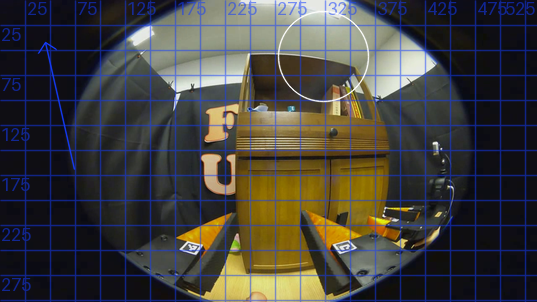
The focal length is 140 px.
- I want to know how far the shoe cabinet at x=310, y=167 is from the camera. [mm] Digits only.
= 371
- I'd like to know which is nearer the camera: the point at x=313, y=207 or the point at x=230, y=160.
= point at x=313, y=207
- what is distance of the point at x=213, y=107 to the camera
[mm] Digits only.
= 954
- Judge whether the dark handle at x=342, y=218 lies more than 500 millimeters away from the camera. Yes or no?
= no
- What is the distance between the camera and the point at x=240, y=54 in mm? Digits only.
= 1353
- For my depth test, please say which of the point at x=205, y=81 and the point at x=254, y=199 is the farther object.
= point at x=205, y=81
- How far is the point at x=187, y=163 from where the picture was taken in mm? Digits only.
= 874
